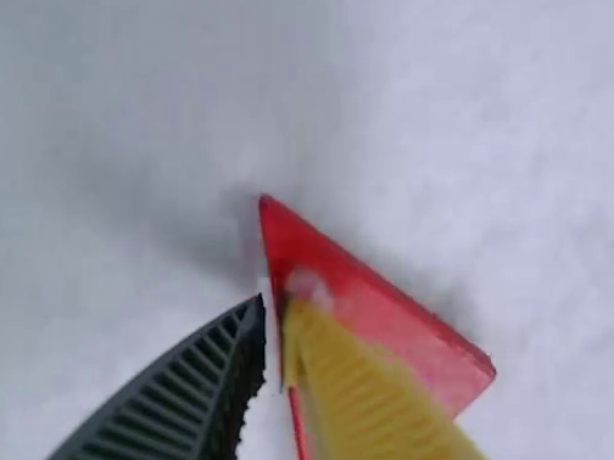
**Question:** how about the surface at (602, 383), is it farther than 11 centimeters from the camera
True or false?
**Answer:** True.

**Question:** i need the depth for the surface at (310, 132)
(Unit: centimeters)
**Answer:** Approx. 12 centimeters.

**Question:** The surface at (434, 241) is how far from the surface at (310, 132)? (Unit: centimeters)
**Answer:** Approx. 4 centimeters.

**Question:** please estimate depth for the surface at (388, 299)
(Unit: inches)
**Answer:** Approx. 5 inches.

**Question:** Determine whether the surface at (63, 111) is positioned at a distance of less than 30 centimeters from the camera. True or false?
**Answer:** True.

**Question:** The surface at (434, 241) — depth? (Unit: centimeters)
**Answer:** Approx. 13 centimeters.

